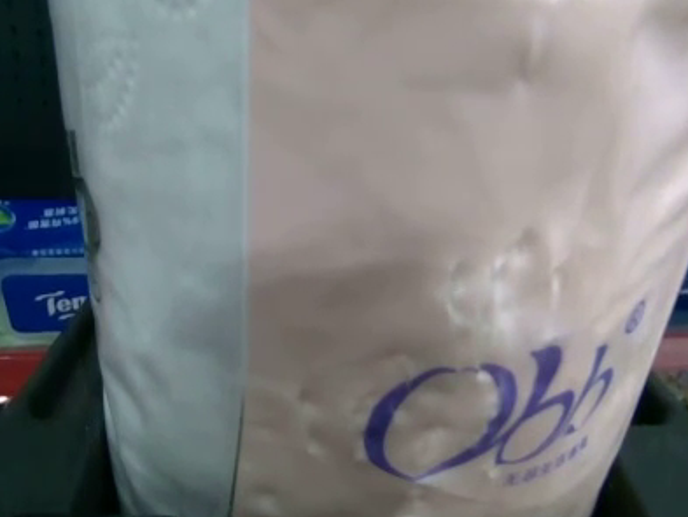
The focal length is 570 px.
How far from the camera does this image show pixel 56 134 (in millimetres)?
535

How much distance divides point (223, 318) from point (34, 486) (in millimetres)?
36

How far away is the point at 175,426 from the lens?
0.219ft

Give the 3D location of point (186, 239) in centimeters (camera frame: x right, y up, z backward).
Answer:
(-1.6, 0.2, -5.6)

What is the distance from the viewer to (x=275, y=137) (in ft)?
0.17

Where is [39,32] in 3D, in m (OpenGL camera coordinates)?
(-0.281, 0.209, -0.507)

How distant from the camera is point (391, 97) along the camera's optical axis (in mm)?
50

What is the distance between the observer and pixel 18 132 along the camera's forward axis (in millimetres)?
522

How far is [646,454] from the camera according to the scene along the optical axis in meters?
0.08

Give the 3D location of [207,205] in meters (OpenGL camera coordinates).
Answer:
(-0.013, 0.005, -0.054)

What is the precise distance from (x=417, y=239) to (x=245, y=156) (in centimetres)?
1.8

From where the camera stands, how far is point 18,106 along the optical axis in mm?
542

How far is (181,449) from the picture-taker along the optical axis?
6.8 cm

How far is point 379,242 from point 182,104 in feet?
0.07

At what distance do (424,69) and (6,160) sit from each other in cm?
54.8

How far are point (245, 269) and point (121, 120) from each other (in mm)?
19

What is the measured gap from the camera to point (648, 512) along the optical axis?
7.4 centimetres
